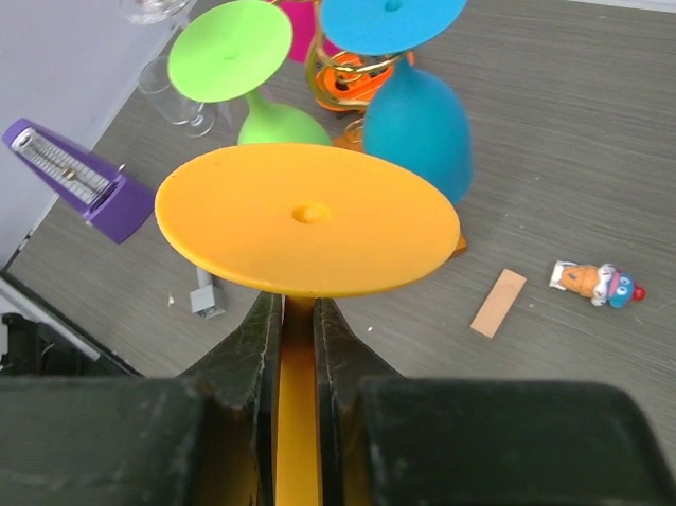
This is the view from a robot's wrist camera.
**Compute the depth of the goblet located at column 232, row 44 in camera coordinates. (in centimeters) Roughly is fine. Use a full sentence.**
The goblet located at column 232, row 44 appears at a camera distance of 26 cm.

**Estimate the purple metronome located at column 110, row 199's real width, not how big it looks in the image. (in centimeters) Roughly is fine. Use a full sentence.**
The real width of the purple metronome located at column 110, row 199 is roughly 7 cm.

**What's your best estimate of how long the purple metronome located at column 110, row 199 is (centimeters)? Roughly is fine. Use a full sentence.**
Taking its longest dimension, the purple metronome located at column 110, row 199 measures about 21 cm.

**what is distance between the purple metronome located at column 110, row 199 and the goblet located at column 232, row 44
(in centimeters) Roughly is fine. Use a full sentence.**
From the purple metronome located at column 110, row 199 to the goblet located at column 232, row 44 it is 45 cm.

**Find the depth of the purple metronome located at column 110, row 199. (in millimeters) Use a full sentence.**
From the viewpoint of this photo, the purple metronome located at column 110, row 199 is 642 mm away.

